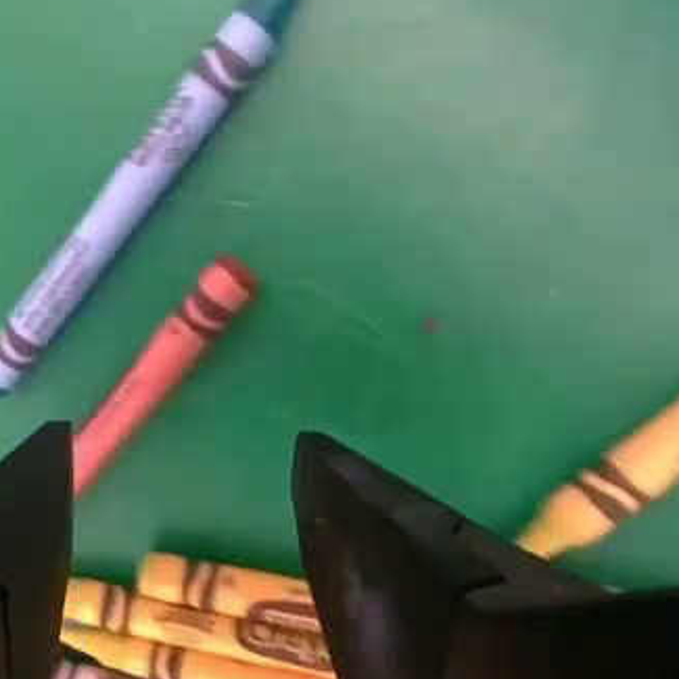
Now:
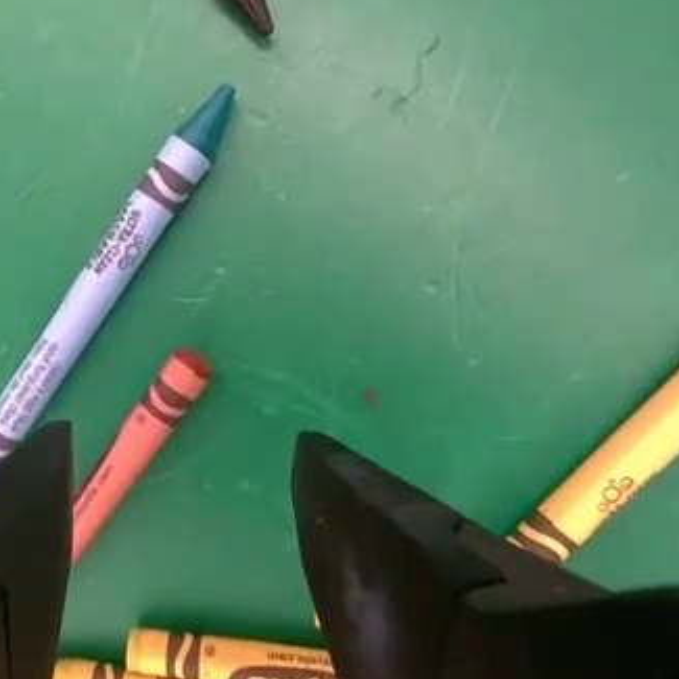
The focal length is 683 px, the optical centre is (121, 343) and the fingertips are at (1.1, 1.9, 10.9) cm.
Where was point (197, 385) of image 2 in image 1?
[238, 295]
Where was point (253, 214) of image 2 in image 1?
[315, 111]
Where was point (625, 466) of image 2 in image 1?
out of view
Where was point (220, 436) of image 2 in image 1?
[260, 356]
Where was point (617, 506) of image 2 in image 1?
out of view
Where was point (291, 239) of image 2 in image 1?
[356, 140]
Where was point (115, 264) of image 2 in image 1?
[160, 156]
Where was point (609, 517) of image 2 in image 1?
out of view
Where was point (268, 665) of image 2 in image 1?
[289, 600]
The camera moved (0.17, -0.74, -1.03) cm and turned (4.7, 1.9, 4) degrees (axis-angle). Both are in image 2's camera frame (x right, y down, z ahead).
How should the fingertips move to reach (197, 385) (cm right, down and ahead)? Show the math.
In image 1: (238, 295)
Lens distortion: small
With the camera's turn undone = (238, 295) rotated by (-4.7, -1.9, -4) degrees = (213, 344)
Parallax in y = 344 − 385 = -41 px
Pixels from centre = 344 − 343 = 1 px
Depth = (focal length × move down − pixels from centre × move ahead) ÷ parallax = (683 × (-0.74) − 1 × (-1.03)) ÷ (-41) = (-505.42 − (-1.03)) ÷ (-41) = -504.39 ÷ (-41) = 12.3 cm
Right of the camera = (x − centre x) × depth ÷ focal length = (197 − 121) × 12.3 ÷ 683 = 1.4 cm
Down from the camera = (y − centre y) × depth ÷ focal length = (385 − 343) × 12.3 ÷ 683 = 0.8 cm
Offset = (right, down, depth) − fingertips = (1.4, 0.8, 12.3) − (1.1, 1.9, 10.9) = (0.3, -1.1, 1.4) cm
Between the fingers? no
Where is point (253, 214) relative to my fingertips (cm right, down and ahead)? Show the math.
In image 1: (315, 111)
Lens distortion: small
With the camera's turn undone = (315, 111) rotated by (-4.7, -1.9, -4) degrees = (272, 162)
Parallax in y = 162 − 214 = -52 px
Pixels from centre = 162 − 343 = -181 px
Depth = (focal length × move down − pixels from centre × move ahead) ÷ parallax = (683 × (-0.74) − (-181) × (-1.03)) ÷ (-52) = (-505.42 − 186.43) ÷ (-52) = -691.85 ÷ (-52) = 13.3 cm
Right of the camera = (x − centre x) × depth ÷ focal length = (253 − 121) × 13.3 ÷ 683 = 2.6 cm
Down from the camera = (y − centre y) × depth ÷ focal length = (214 − 343) × 13.3 ÷ 683 = -2.5 cm
Offset = (right, down, depth) − fingertips = (2.6, -2.5, 13.3) − (1.1, 1.9, 10.9) = (1.5, -4.4, 2.4) cm
Between the fingers? no
